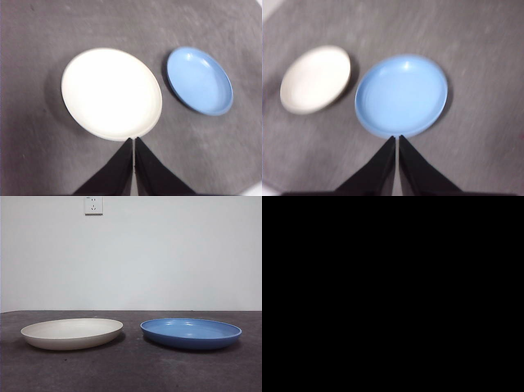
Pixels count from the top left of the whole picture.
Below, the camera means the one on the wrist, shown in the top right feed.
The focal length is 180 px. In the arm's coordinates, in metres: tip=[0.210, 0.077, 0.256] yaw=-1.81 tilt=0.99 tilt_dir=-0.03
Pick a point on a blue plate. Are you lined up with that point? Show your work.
Blue plate: pixel (401, 94)
Spot straight below the gripper: (438, 189)
Error right in the picture ≈ -0.054 m
Error up in the picture ≈ 0.185 m
Picture right, in the arm's axes = (cos(yaw), sin(yaw)) = (cos(-1.81), sin(-1.81)) = (-0.237, -0.972)
Picture up, in the arm's axes = (-sin(yaw), cos(yaw)) = (0.972, -0.237)
Move = error right × picture right + error up × picture up = -0.054 × (-0.237, -0.972) + 0.185 × (0.972, -0.237) = (0.193, 0.009) m
Target = tip + move = (0.210, 0.077) + (0.193, 0.009) = (0.403, 0.086) m
Length of the move = √(0.193² + 0.009²) = 0.193 m
Lined up (within 0.02 m)? 0.193 ≥ 0.02, so no
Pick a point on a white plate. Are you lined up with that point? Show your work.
White plate: pixel (315, 78)
Spot straight below the gripper: (438, 189)
Error right in the picture ≈ -0.289 m
Error up in the picture ≈ 0.272 m
Picture right, in the arm's axes = (cos(yaw), sin(yaw)) = (cos(-1.81), sin(-1.81)) = (-0.237, -0.972)
Picture up, in the arm's axes = (-sin(yaw), cos(yaw)) = (0.972, -0.237)
Move = error right × picture right + error up × picture up = -0.289 × (-0.237, -0.972) + 0.272 × (0.972, -0.237) = (0.333, 0.216) m
Target = tip + move = (0.210, 0.077) + (0.333, 0.216) = (0.543, 0.293) m
Length of the move = √(0.333² + 0.216²) = 0.397 m
Lined up (within 0.02 m)? 0.397 ≥ 0.02, so no
